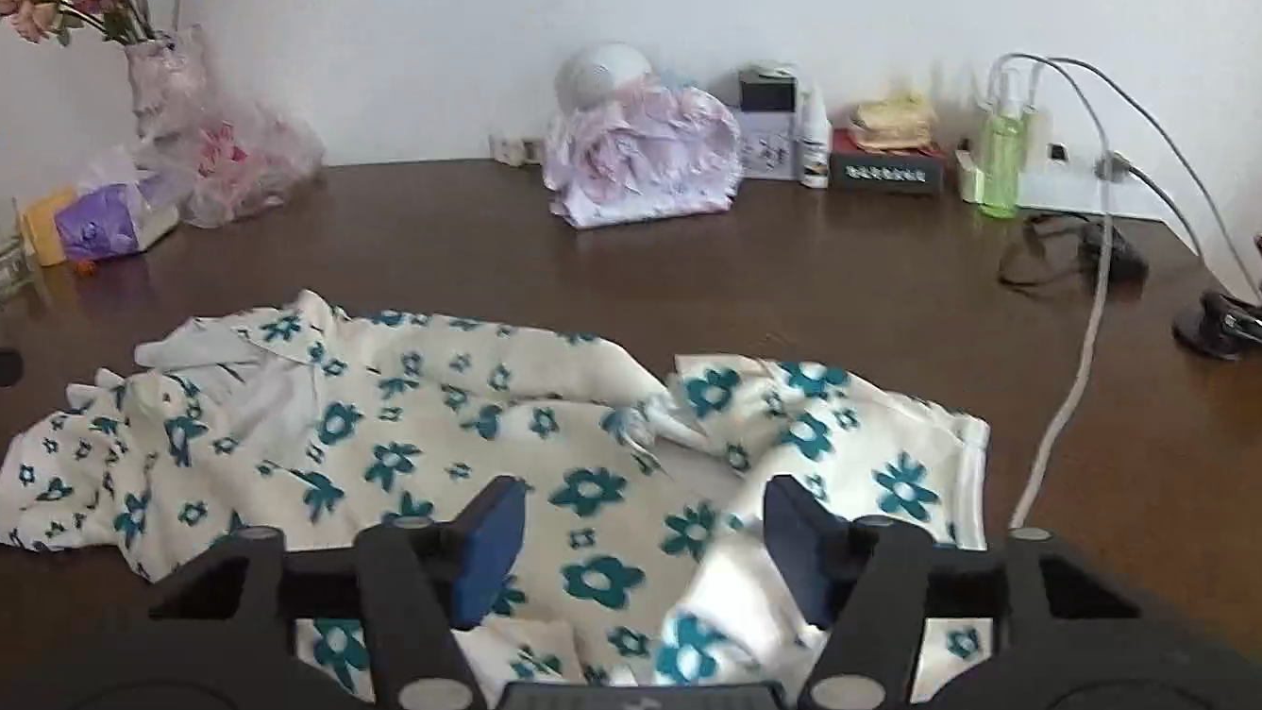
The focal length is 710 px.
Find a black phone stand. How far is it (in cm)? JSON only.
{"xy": [1251, 311], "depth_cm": 34.1}
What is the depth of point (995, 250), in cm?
49.5
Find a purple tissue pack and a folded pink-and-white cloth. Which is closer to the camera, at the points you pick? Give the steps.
Purple tissue pack: pixel (104, 221), depth ≈ 63.4 cm
Folded pink-and-white cloth: pixel (642, 160), depth ≈ 57.0 cm
Comparison: 57.0 < 63.4
Closer to the camera: folded pink-and-white cloth
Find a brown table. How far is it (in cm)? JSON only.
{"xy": [741, 287], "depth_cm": 46.7}
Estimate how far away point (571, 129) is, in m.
0.587
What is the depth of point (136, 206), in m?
0.642
